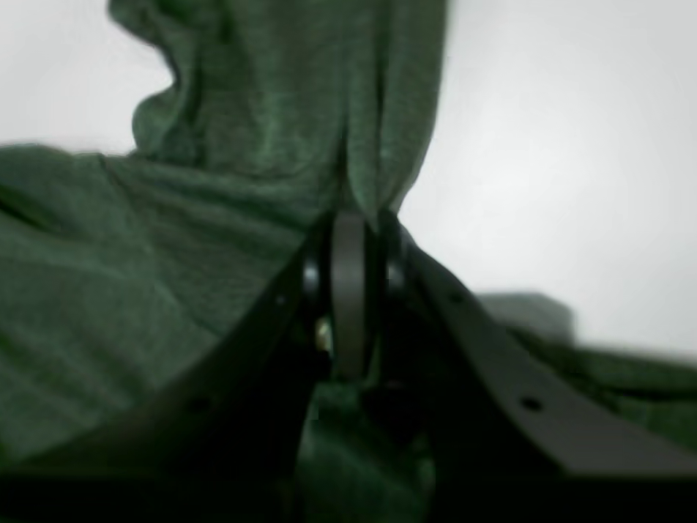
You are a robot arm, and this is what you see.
(1) whats closer to the camera the spot at pixel x=130, y=288 or the spot at pixel x=326, y=138
Solution: the spot at pixel x=326, y=138
(2) How far does the camera sit from the spot at pixel x=148, y=324?
Solution: about 165 millimeters
(3) Range to the spot at pixel x=6, y=209?
Solution: about 180 millimeters
(4) Which is farther out, the spot at pixel x=681, y=134 or the spot at pixel x=211, y=237?
Solution: the spot at pixel x=211, y=237
(5) the depth at the spot at pixel x=244, y=179?
Solution: about 147 millimeters
(6) Roughly how far is the spot at pixel x=6, y=209 from the spot at pixel x=148, y=324 in the actual scene?
Solution: about 80 millimeters
(7) What distance is there between the spot at pixel x=211, y=237 and the spot at pixel x=130, y=288?
Solution: about 41 millimeters
